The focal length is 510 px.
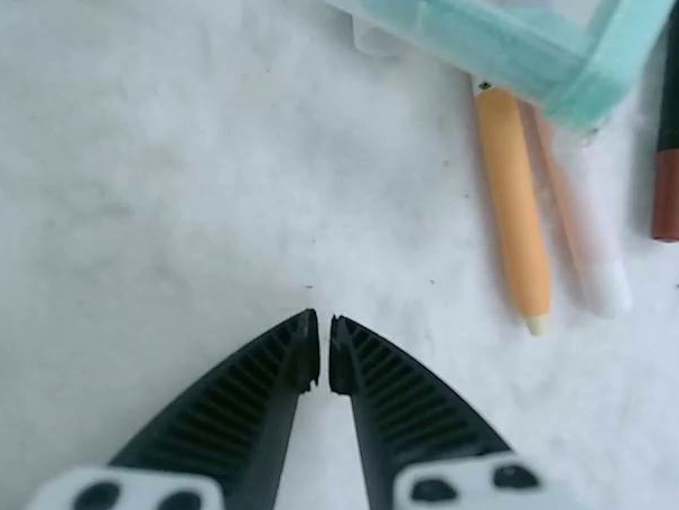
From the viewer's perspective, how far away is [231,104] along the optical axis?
0.17 metres

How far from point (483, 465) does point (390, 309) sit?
9.7 cm

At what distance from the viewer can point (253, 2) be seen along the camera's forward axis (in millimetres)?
173

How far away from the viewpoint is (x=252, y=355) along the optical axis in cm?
11.8

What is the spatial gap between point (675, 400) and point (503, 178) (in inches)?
4.02

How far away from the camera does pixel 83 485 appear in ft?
0.24

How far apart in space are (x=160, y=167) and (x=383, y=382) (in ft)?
0.36

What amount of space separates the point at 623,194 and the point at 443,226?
0.06 m

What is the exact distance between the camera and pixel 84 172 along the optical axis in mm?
170

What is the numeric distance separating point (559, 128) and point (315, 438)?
0.437 ft

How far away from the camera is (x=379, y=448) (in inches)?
3.59

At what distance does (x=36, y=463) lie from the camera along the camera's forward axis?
16.9 cm

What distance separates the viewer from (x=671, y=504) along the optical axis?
0.18 m

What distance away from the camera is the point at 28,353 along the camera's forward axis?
168mm

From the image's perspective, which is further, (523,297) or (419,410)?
(523,297)

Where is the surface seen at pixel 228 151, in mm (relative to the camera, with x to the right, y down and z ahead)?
(-38, -35, 173)

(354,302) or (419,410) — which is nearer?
(419,410)

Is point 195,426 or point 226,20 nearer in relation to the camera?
point 195,426

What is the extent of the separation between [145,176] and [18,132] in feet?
0.14

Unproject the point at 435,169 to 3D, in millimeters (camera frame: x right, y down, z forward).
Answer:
(33, -30, 177)

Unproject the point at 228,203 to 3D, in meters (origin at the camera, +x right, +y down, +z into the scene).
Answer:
(-0.038, -0.018, 0.173)
